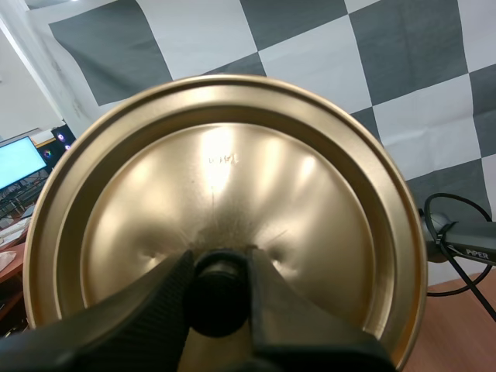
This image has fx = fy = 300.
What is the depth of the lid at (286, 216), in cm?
14.4
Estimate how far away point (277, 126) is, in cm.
15.3
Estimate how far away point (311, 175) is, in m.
0.151
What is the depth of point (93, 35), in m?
0.514
